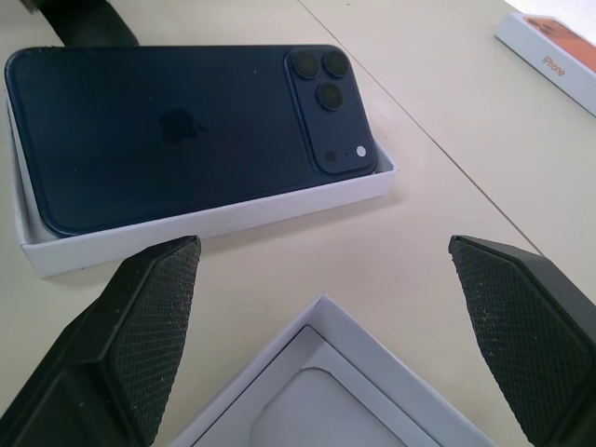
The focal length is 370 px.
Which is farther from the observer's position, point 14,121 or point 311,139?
point 311,139

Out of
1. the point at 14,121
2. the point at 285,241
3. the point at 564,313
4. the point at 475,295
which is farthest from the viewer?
the point at 285,241

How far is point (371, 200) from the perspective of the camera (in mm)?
224

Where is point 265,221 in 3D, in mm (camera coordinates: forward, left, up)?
(193, 14, 1)

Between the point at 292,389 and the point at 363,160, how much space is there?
0.126m

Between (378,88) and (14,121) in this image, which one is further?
(378,88)

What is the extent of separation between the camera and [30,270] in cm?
15.4

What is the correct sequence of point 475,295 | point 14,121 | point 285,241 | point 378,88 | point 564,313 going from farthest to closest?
point 378,88 → point 285,241 → point 14,121 → point 475,295 → point 564,313

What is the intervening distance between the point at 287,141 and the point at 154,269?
0.425ft

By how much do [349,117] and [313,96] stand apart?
0.081 ft

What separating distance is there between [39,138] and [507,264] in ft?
0.529

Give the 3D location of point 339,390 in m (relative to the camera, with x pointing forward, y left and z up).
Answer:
(0.152, -0.019, -0.070)

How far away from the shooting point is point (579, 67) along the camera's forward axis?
37.2 cm

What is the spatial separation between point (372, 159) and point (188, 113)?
0.104 meters

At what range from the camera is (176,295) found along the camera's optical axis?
0.083 meters

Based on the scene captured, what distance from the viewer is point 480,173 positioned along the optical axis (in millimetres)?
267

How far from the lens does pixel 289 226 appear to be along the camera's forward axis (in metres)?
0.198

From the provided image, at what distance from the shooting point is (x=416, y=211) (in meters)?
0.228

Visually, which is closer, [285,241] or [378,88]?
[285,241]

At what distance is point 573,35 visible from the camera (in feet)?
1.390

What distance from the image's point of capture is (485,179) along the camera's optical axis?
26.4 cm

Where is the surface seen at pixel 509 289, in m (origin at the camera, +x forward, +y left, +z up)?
(0.074, -0.044, -0.013)

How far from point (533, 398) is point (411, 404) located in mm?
81
